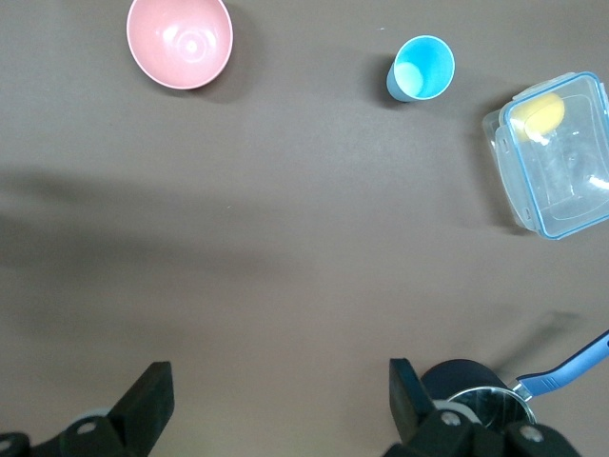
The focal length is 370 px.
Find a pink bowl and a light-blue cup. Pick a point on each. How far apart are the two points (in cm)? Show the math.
Pink bowl: at (181, 38), depth: about 50.7 cm
Light-blue cup: at (422, 71), depth: about 52.3 cm
Offset across the image: about 34.1 cm
Depth offset = 52.3 - 50.7 = 1.6 cm
Total distance = sqrt(offset across the image^2 + depth offset^2) = sqrt(34.1^2 + 1.6^2) = 34.1 cm
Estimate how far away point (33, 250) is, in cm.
56.3
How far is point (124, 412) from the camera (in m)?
0.113
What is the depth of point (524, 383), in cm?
54.6
